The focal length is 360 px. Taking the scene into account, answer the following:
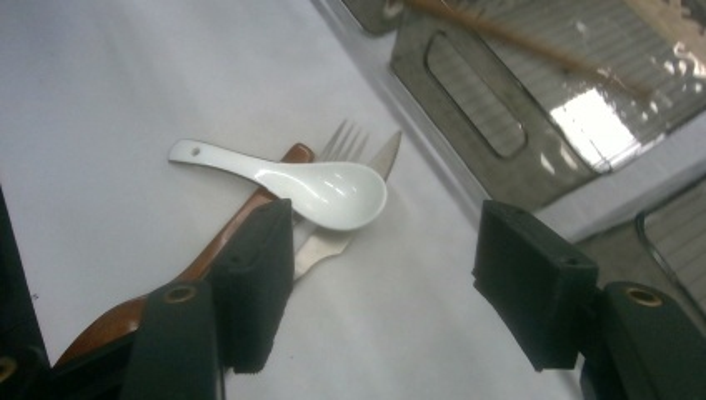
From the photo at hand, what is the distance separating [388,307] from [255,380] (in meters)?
0.080

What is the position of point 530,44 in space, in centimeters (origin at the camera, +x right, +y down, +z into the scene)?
(14.6, -12.9, 29.6)

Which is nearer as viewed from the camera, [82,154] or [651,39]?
[82,154]

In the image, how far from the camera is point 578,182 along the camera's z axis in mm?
178

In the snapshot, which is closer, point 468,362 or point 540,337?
point 540,337

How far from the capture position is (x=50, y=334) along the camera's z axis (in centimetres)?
17.9

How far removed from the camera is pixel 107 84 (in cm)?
23.6

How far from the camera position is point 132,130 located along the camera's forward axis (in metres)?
0.226

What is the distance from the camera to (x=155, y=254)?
20.0 cm

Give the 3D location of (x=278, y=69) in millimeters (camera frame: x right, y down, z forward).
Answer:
(-53, -94, 258)

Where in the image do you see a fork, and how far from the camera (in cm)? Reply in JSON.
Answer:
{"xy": [347, 139], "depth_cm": 24.4}

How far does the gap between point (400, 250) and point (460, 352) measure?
0.214 ft

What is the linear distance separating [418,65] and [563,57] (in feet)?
0.476

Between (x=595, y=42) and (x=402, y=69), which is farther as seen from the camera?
(x=595, y=42)

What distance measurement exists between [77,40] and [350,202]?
221mm

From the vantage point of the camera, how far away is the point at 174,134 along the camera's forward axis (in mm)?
229

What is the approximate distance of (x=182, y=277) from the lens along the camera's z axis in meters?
0.185

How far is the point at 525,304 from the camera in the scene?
0.263ft
